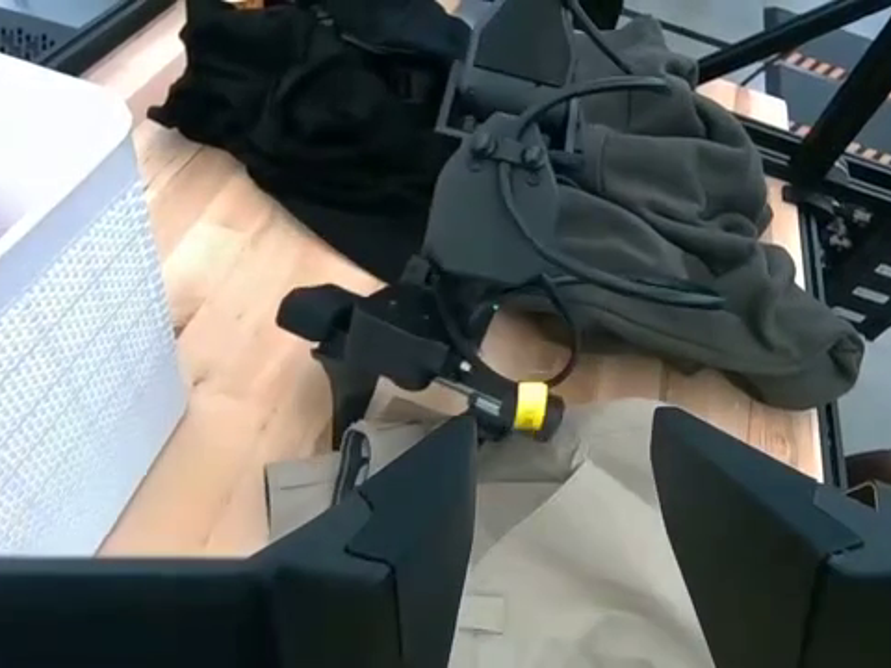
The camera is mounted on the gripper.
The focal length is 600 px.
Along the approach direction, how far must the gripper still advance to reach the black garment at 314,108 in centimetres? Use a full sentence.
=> Projected onto the approach axis, the distance from the fingertips to the black garment at 314,108 comes to 41.2 centimetres.
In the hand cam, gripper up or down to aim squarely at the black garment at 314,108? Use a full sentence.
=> Seen from the hand camera, aiming at the black garment at 314,108 calls for a shift up.
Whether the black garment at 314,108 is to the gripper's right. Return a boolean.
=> false
